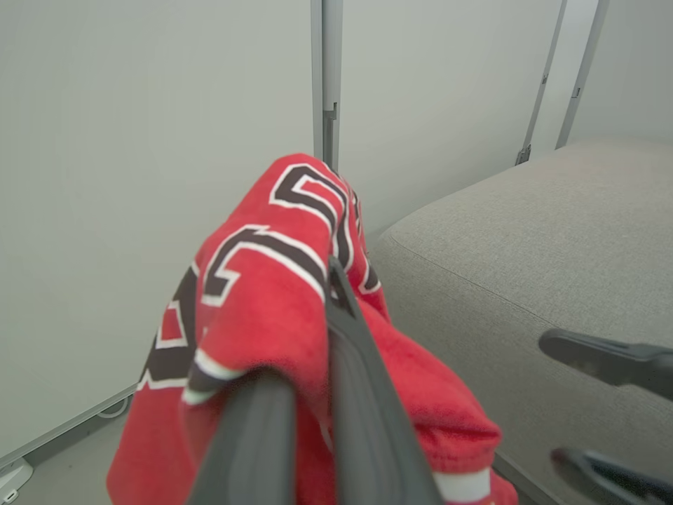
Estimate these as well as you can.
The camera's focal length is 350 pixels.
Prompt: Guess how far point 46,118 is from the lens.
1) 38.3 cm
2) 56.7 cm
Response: 1

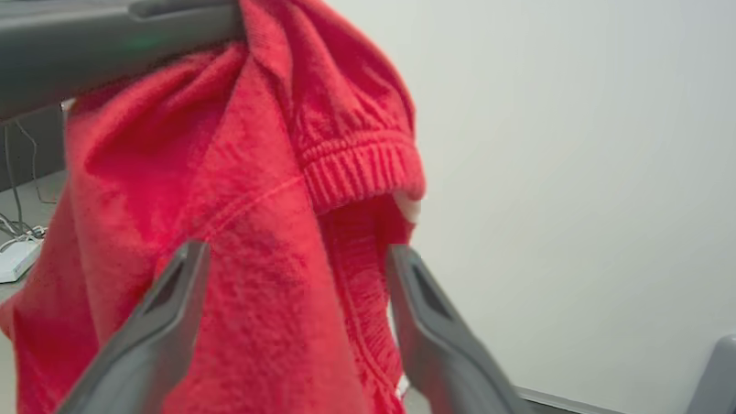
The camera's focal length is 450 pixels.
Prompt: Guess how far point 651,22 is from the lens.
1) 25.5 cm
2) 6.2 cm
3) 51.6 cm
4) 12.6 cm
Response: 3

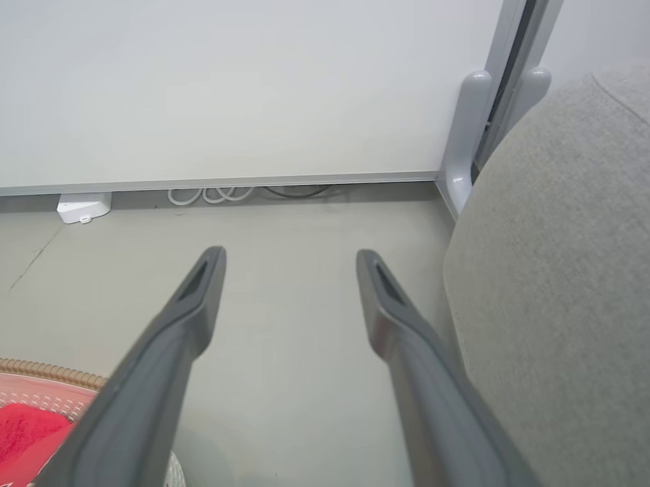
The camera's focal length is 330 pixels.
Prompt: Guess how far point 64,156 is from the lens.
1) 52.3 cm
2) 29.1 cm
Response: 1

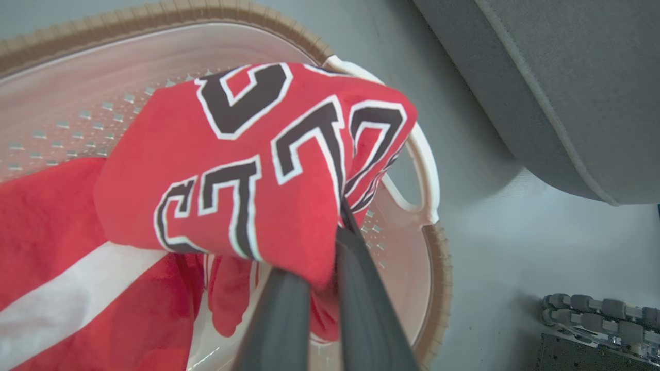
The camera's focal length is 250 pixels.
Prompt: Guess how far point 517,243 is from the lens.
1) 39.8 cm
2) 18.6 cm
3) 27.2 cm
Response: 1

